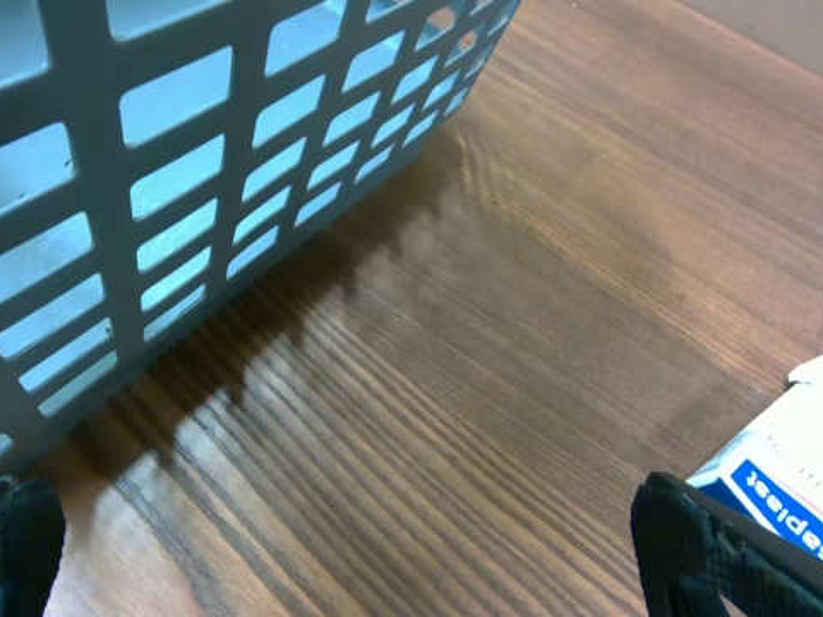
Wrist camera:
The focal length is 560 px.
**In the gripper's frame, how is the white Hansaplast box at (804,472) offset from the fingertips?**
right: 7.6 in, down: 3.7 in, forward: 4.4 in

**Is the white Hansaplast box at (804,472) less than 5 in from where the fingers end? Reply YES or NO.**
NO

